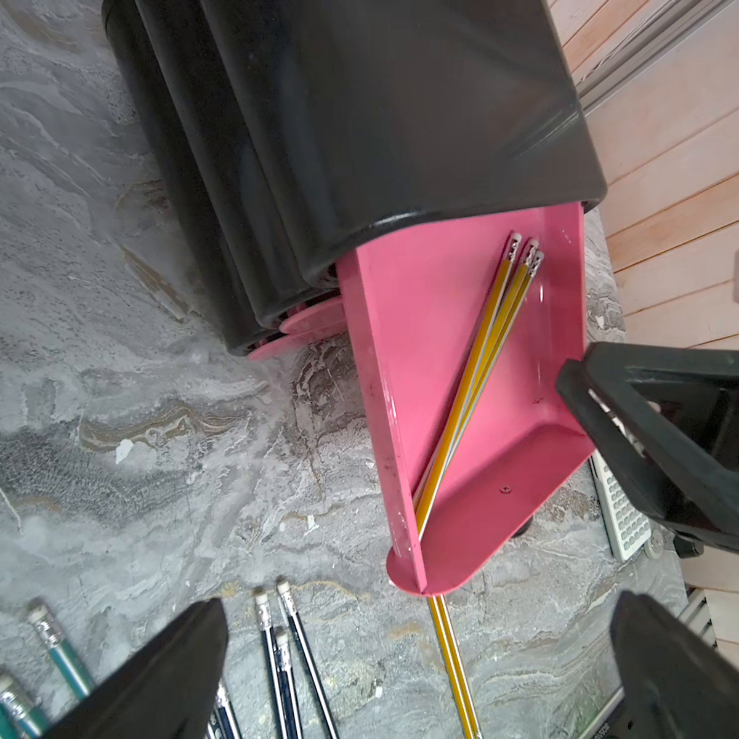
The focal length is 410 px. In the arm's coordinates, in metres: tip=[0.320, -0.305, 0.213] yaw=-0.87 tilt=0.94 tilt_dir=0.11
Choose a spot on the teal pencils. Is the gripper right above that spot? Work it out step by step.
Teal pencils: pixel (63, 659)
Spot straight below the gripper: (223, 542)
Error right in the image ≈ -0.066 m
Error up in the image ≈ -0.046 m
Image right, in the arm's axes = (cos(yaw), sin(yaw)) = (cos(-0.87), sin(-0.87)) = (0.645, -0.764)
Image up, in the arm's axes = (-sin(yaw), cos(yaw)) = (0.764, 0.645)
Move = error right × image right + error up × image up = -0.066 × (0.645, -0.764) + (-0.046) × (0.764, 0.645) = (-0.078, 0.021) m
Target = tip + move = (0.320, -0.305) + (-0.078, 0.021) = (0.242, -0.284) m
Distance to move = √((-0.078)² + 0.021²) = 0.081 m
Lined up (within 0.02 m)? 0.081 ≥ 0.02, so no
